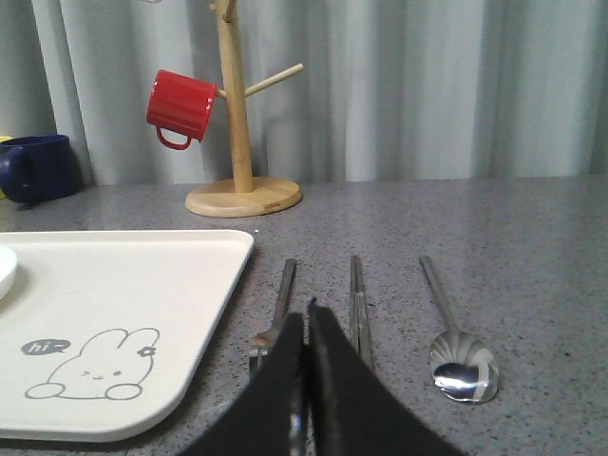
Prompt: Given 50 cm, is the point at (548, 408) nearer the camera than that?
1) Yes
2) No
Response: 1)

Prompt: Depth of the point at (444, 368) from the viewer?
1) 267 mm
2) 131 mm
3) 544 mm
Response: 1)

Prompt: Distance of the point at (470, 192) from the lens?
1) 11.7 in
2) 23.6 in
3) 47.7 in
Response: 2)

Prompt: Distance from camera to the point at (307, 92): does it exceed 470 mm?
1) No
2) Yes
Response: 2)

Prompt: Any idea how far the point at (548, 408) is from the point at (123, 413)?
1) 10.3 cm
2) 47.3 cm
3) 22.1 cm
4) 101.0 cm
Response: 3)

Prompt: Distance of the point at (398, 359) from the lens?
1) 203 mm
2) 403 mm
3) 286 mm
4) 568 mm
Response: 3)

